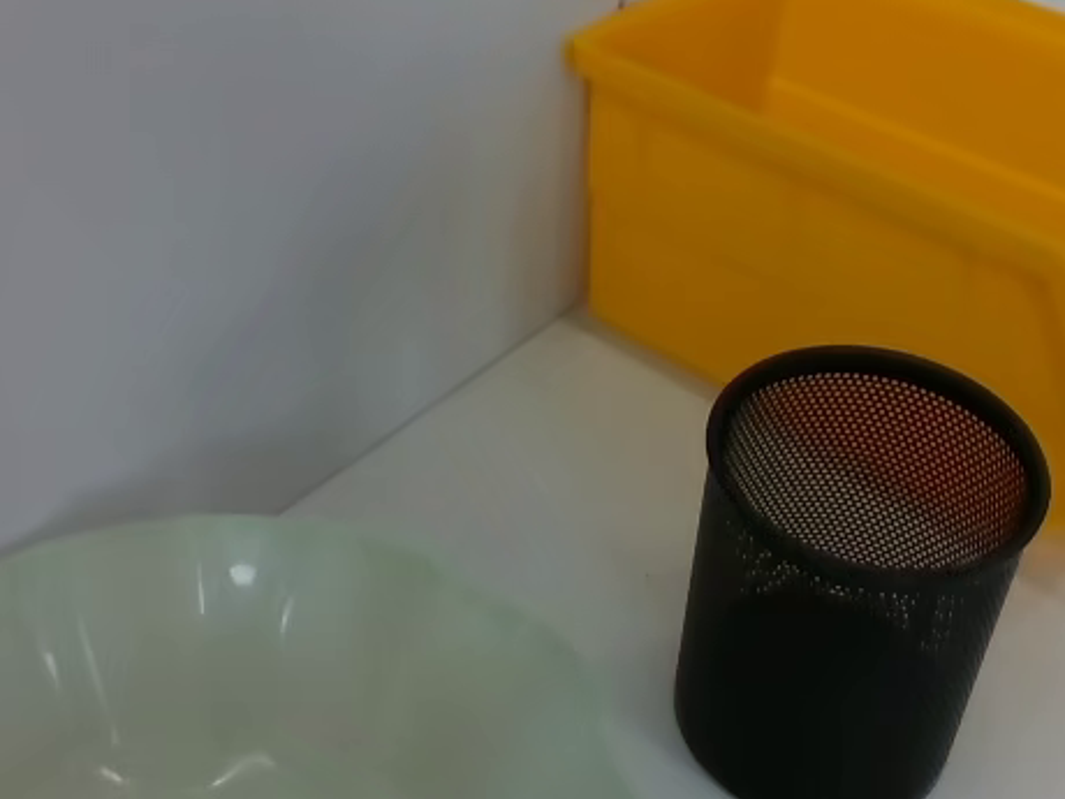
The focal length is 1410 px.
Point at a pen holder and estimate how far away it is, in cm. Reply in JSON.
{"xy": [855, 598], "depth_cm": 32.4}
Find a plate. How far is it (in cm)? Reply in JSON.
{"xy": [181, 621], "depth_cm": 37.5}
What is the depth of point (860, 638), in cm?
33.4
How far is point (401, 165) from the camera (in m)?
0.434
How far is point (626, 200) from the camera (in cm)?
49.7
